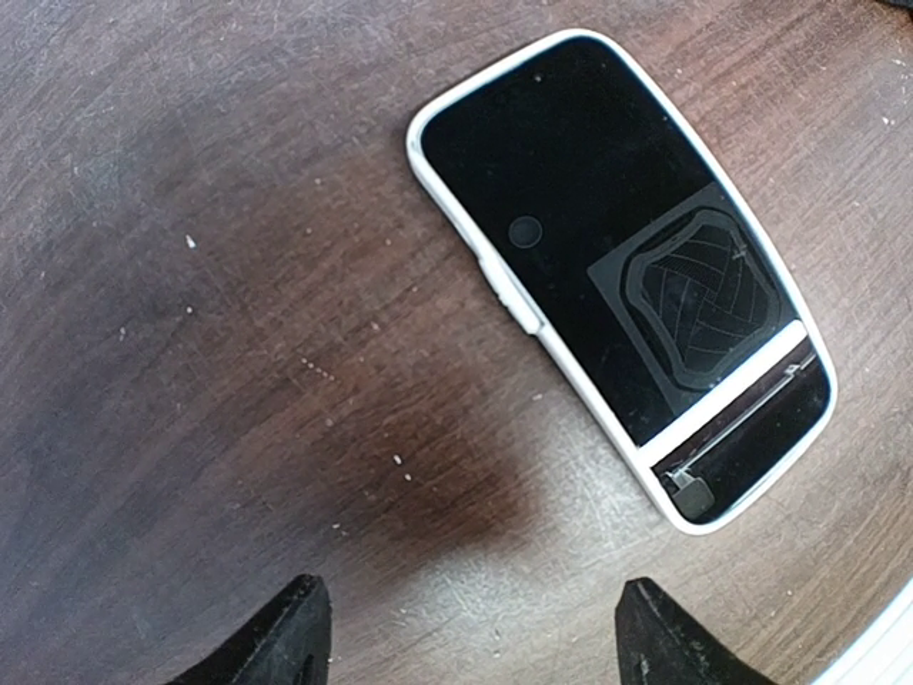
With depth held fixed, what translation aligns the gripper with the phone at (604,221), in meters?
0.035 m right, 0.069 m up.
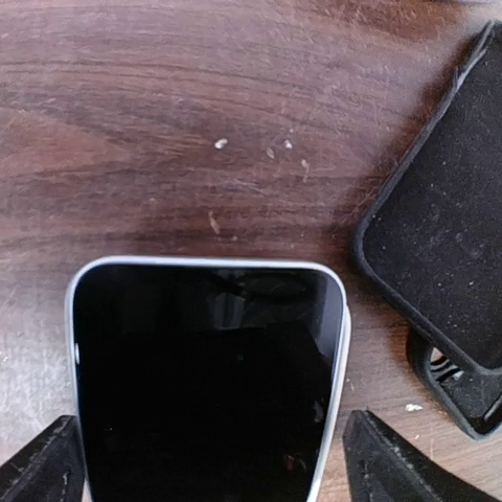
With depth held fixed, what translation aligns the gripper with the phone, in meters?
0.002 m left, 0.024 m up.
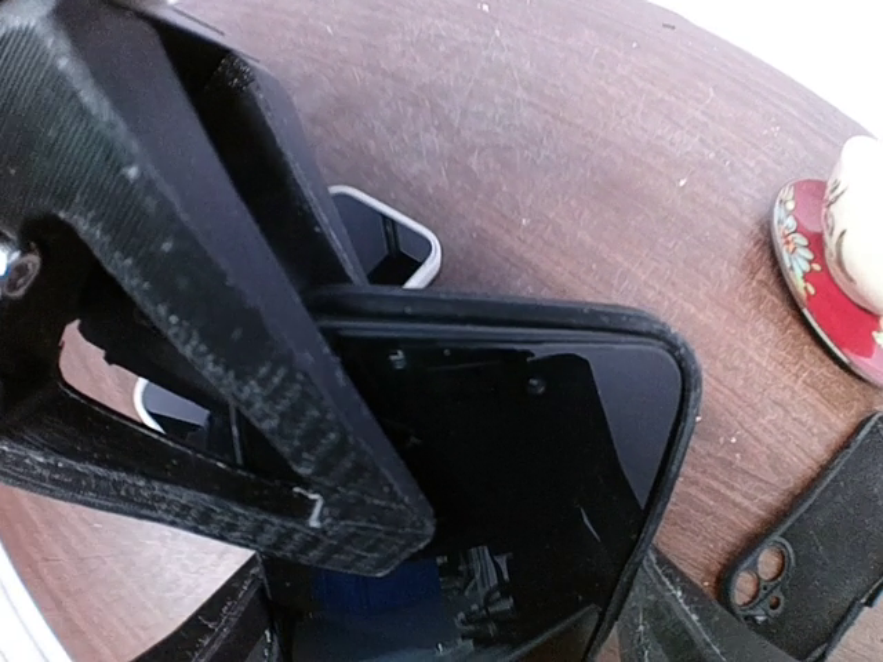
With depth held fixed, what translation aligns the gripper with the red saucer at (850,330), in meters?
0.232 m right, 0.004 m up.
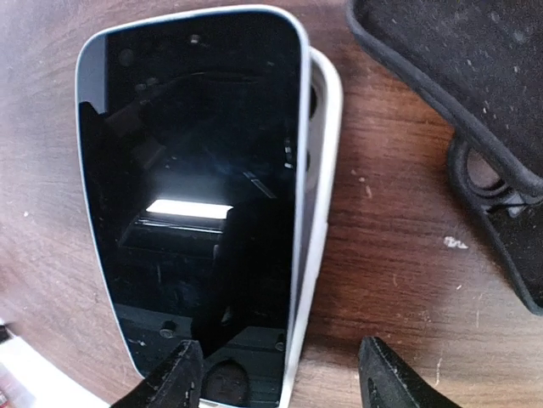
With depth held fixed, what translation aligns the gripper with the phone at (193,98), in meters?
0.023 m left, 0.084 m up.
